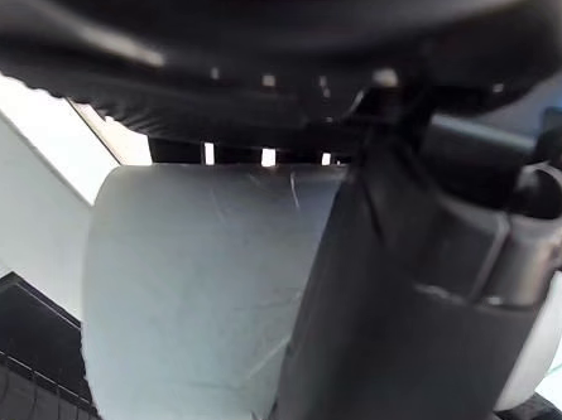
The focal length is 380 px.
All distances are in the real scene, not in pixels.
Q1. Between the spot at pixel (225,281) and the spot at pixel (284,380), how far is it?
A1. 2.4 centimetres

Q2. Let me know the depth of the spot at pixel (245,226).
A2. 8.6 centimetres

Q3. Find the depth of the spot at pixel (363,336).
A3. 5.3 centimetres

